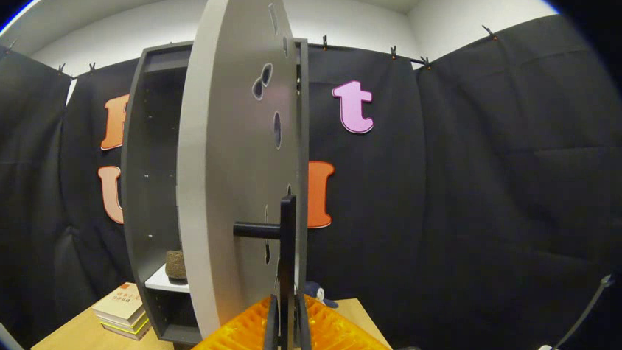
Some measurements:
Along the camera's viewing axis, the surface at (315, 79) is 99.5 centimeters out.
Between the surface at (415, 303) and the surface at (363, 29), the one more in the foreground is the surface at (415, 303).
From the lens, the surface at (493, 178) is about 77.9 centimeters away.
